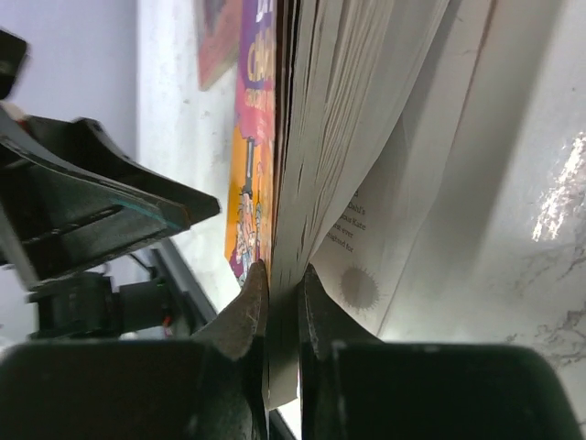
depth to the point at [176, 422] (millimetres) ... 30
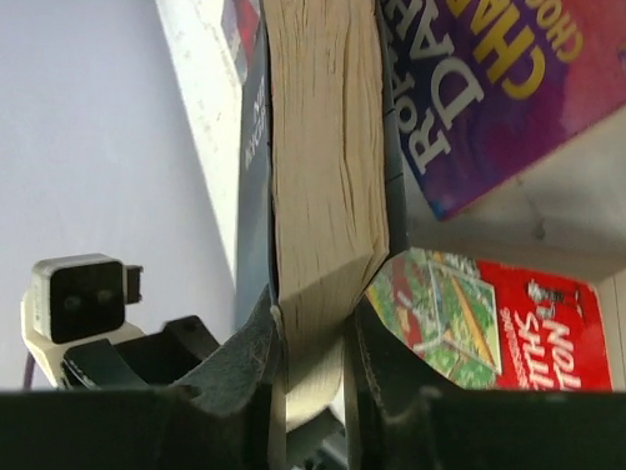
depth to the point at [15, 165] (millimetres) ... 675
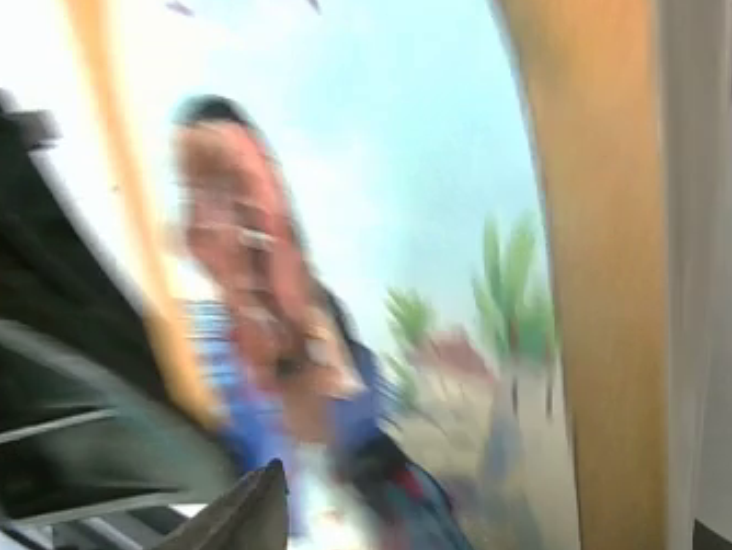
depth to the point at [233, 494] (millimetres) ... 128
